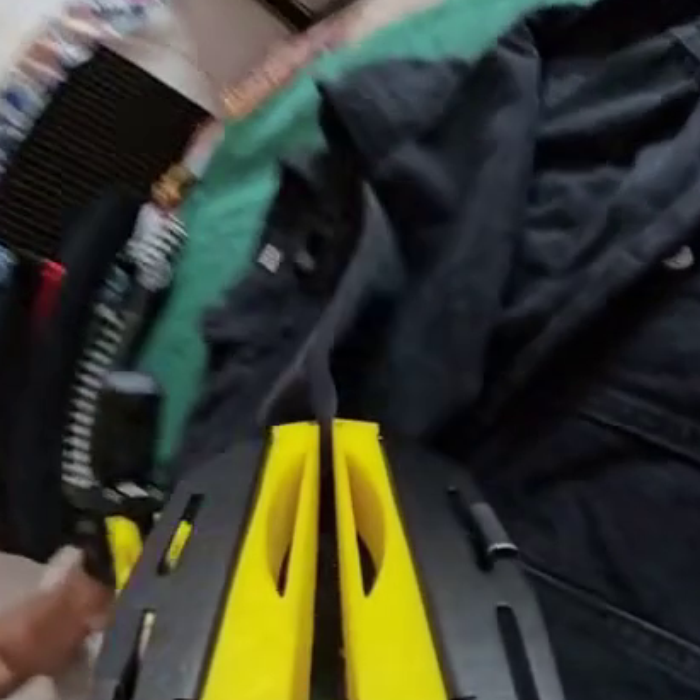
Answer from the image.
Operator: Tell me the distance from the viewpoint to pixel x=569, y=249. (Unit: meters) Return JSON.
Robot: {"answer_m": 0.387}
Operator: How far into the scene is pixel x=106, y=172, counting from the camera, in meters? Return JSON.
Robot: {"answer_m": 1.917}
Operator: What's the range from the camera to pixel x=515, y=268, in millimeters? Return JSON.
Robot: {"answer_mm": 418}
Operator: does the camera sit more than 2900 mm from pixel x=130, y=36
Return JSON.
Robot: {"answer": false}
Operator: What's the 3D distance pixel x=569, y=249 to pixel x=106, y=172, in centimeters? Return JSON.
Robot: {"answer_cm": 210.1}
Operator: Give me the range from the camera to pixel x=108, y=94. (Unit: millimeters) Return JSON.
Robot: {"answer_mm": 1858}
